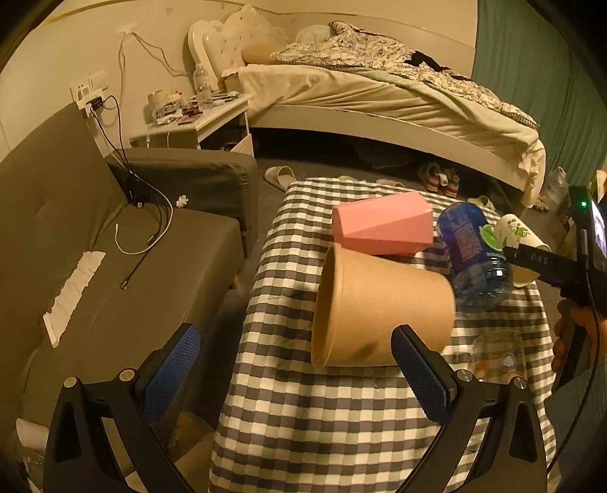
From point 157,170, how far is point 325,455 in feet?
2.415

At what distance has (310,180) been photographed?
332mm

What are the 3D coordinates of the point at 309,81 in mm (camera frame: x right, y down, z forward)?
(71, -878, 902)

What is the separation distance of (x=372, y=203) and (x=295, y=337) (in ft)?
0.470

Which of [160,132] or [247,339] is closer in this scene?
[247,339]

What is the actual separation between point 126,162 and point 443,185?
1.512m

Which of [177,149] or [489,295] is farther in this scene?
[177,149]

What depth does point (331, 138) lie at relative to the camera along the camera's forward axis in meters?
1.421

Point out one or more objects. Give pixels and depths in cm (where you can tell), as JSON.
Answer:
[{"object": "nightstand", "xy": [197, 121], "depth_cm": 68.0}, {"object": "brown paper cup", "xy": [379, 311], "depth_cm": 12.2}, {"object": "grey sofa", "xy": [114, 246], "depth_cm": 53.2}, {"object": "clear glass", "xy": [497, 353]}, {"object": "pink faceted box", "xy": [383, 228], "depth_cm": 20.3}]

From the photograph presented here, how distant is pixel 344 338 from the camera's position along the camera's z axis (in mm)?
120

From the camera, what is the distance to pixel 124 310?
41.9 cm

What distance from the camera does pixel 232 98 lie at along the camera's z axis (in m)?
0.846

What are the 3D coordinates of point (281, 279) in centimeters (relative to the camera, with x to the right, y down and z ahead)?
(-1.3, 1.9, 22.3)

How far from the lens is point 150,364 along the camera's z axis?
0.227 feet

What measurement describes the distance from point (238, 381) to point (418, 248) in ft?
0.693

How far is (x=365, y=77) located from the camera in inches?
32.95

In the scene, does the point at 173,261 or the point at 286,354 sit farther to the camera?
the point at 173,261

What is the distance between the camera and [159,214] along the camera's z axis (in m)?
0.603
